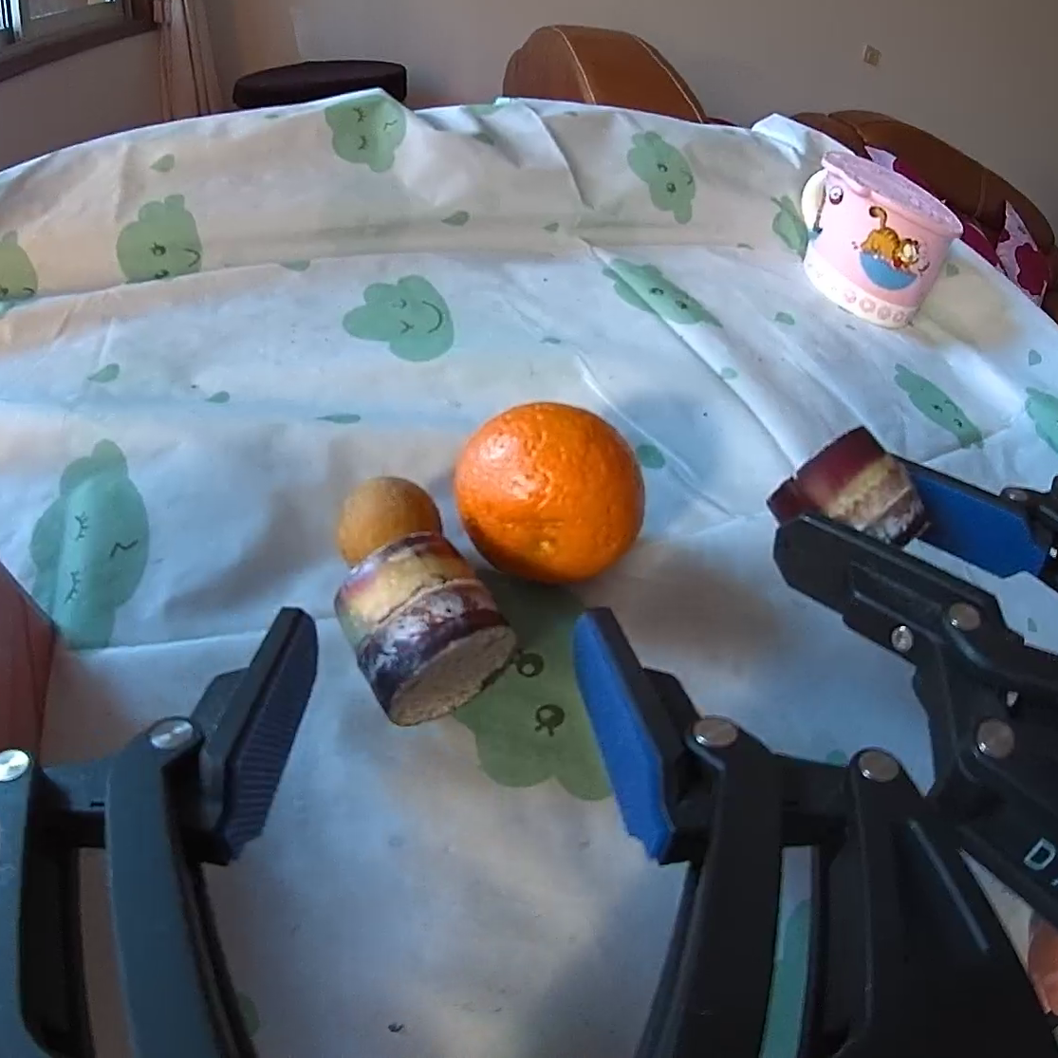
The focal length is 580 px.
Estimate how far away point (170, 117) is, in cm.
166.9
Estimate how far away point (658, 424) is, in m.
0.192
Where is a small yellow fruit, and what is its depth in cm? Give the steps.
Location: (380, 511)
Edge pixels: (336, 531), (430, 497)
Apparent span = √((430 − 336)² + (531 − 497)²) = 100 px
Actual span ≈ 2.4 cm
Distance from the camera = focal length × actual span / apparent span = 580 × 2.4 / 100 = 13.9 cm
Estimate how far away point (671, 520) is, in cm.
16.4
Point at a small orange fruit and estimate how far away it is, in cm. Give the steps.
Location: (548, 481)
Edge pixels: (454, 492), (643, 492)
Apparent span = 643 − 454 = 189 px
Actual span ≈ 4.4 cm
Distance from the camera = focal length × actual span / apparent span = 580 × 4.4 / 189 = 13.5 cm
